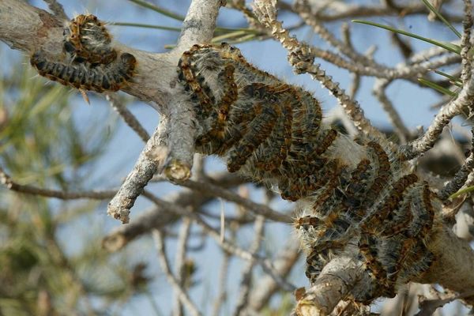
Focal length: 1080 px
The thin twig at <223, 244> — depth? Reply in plain English.
The z-distance from the camera to the thin twig at <223, 244> is 453 millimeters.
Is the surface at <60, 28> at less than 200 millimeters from the camera? Write 1 for yes and 0 for no.
0
The surface at <386, 186> vs the surface at <32, 87>: is the first one nearer the camera? Write 1 for yes and 0 for no.
1
distance camera the surface at <304, 178>
Reply in plain English.
In camera coordinates, the surface at <304, 178> has a depth of 335 millimeters.
